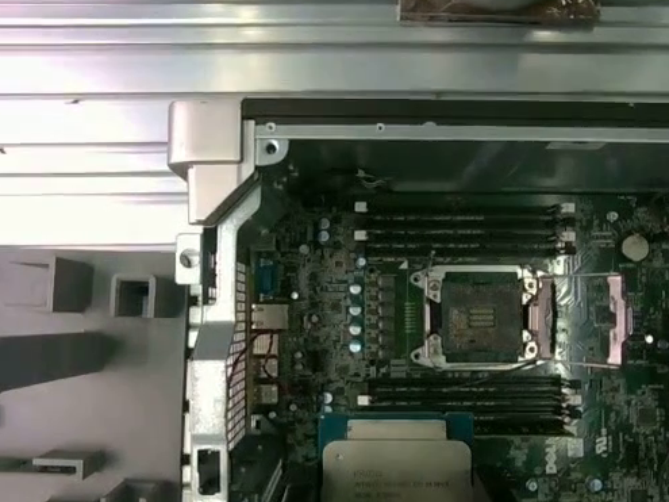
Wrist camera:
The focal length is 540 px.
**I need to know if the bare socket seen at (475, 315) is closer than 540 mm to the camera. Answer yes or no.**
Yes.

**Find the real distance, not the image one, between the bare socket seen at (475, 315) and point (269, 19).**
283 mm.

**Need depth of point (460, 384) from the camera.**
376 mm.

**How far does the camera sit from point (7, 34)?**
446 mm.

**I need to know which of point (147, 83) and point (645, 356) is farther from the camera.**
Point (147, 83).

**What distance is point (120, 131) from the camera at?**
432 mm.

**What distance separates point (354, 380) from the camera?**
383 mm.

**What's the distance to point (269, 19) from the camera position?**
439 mm.

